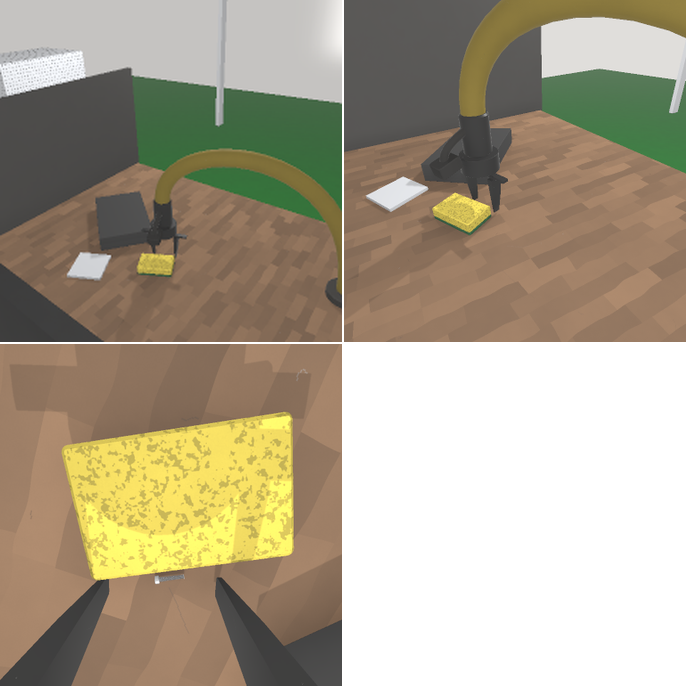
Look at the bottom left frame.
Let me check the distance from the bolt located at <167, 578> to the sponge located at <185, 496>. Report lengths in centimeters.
5.6 cm
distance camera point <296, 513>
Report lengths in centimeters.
11.4 cm
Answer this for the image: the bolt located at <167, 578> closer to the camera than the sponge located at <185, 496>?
no
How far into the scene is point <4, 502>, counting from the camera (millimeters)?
108 mm
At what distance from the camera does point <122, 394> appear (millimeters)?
99 mm
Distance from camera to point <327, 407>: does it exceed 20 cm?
no
